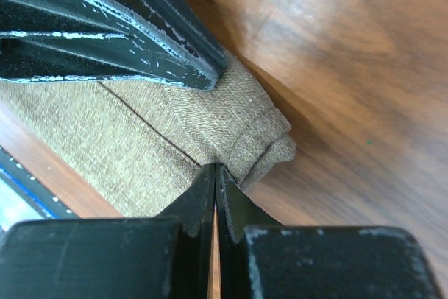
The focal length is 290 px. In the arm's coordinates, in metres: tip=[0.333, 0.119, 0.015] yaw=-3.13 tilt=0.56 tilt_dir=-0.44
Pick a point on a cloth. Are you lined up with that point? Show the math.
Cloth: pixel (137, 138)
Going straight down, the gripper lands at: (224, 159)
Gap right in the picture: about -0.053 m
Gap up in the picture: about 0.000 m
Picture right, in the arm's axes = (cos(yaw), sin(yaw)) = (cos(-3.13), sin(-3.13)) = (-1.000, -0.012)
Picture up, in the arm's axes = (-sin(yaw), cos(yaw)) = (0.012, -1.000)
Move = gap right * picture right + gap up * picture up = -0.053 * (-1.000, -0.012) + 0.000 * (0.012, -1.000) = (0.053, 0.001) m
Target = tip + move = (0.333, 0.119) + (0.053, 0.001) = (0.386, 0.120) m
Length of the move = sqrt(0.053^2 + 0.001^2) = 0.053 m
Lined up (within 0.02 m)? 0.053 >= 0.02, so no
